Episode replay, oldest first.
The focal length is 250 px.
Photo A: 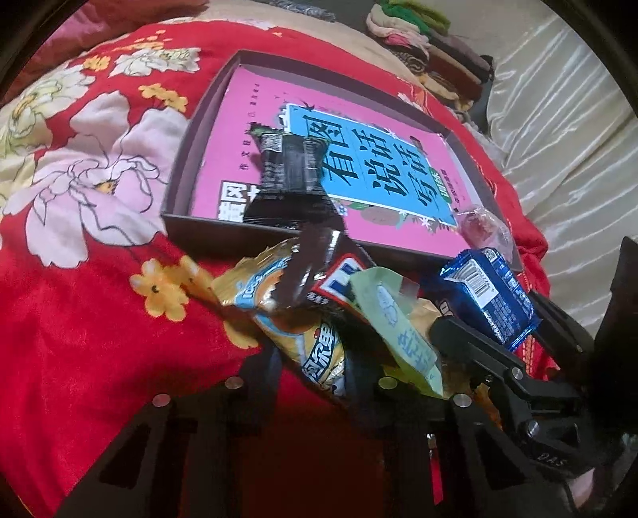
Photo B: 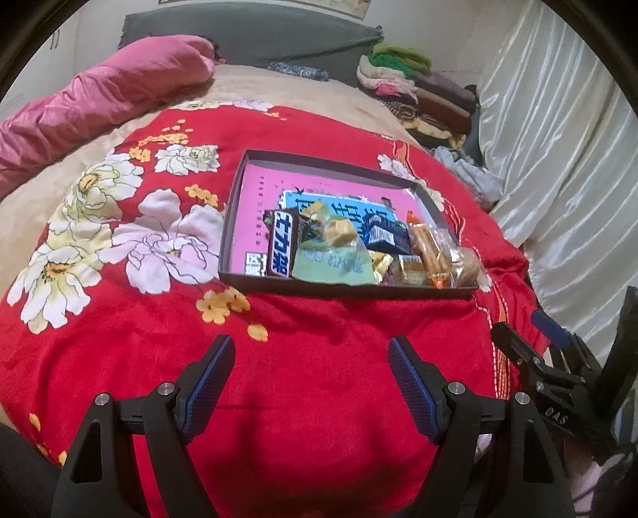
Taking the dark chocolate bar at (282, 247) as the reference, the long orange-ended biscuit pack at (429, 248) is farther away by five centimetres.
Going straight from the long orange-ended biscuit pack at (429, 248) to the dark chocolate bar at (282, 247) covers seventeen centimetres.
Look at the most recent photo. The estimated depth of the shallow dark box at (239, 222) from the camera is twenty-six centimetres.
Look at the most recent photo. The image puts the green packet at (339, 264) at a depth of twenty-two centimetres.
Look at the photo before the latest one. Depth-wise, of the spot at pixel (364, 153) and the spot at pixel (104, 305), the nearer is the spot at pixel (104, 305).
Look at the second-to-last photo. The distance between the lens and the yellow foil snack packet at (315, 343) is nine centimetres.
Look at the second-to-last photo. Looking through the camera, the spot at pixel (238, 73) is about seventeen centimetres away.
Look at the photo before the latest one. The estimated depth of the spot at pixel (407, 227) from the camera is seventeen centimetres.
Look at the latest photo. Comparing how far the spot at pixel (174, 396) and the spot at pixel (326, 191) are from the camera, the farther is the spot at pixel (326, 191).
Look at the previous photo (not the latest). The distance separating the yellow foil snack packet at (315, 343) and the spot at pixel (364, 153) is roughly seventeen centimetres.
